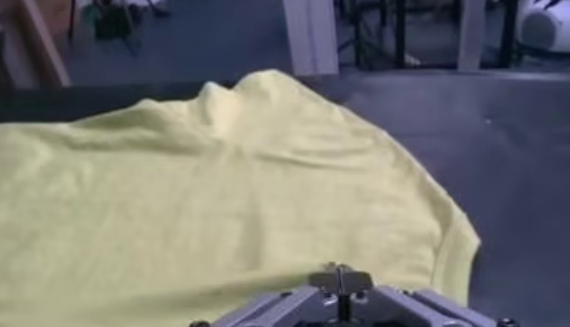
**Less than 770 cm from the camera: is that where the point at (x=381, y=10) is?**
yep

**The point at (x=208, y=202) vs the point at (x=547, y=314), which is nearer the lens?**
the point at (x=547, y=314)

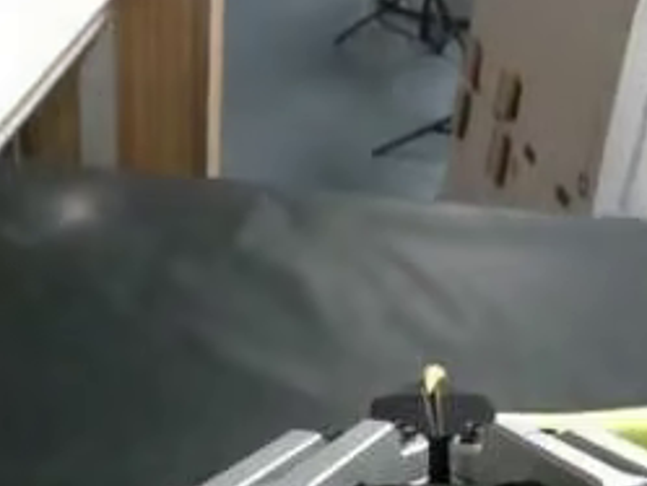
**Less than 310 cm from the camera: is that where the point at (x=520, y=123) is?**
yep

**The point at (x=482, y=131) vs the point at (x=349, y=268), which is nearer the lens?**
the point at (x=349, y=268)

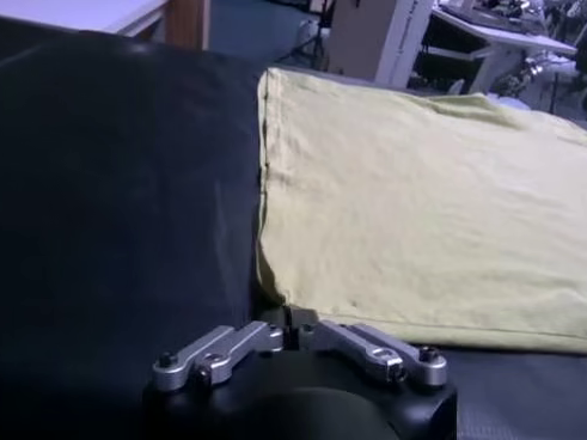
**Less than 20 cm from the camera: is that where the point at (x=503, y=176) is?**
nope

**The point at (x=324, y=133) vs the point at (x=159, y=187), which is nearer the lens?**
the point at (x=159, y=187)

